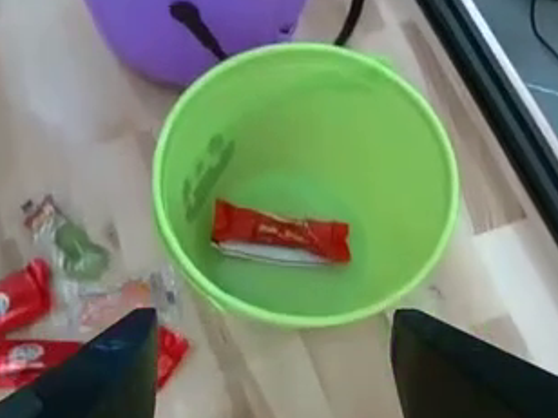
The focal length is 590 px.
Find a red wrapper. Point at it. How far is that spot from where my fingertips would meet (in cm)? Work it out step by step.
Where the fingertips would meet: at (291, 343), depth ~ 10.9 cm
Red wrapper: at (259, 236), depth ~ 37.5 cm
Forward = object depth - fingertip depth = 37.5 - 10.9 = 26.6 cm
Right of the fingertips ~ 0.6 cm
Down from the fingertips ~ -2.3 cm
Total distance = sqrt(forward**2 + right**2 + down**2) = sqrt(26.6**2 + 0.6**2 + (-2.3)**2) = 26.7 cm
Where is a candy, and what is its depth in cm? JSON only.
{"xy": [9, 304], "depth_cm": 36.3}
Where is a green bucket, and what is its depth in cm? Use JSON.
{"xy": [303, 136], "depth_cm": 36.9}
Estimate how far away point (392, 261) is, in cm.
33.2
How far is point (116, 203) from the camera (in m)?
0.40
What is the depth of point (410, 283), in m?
0.26
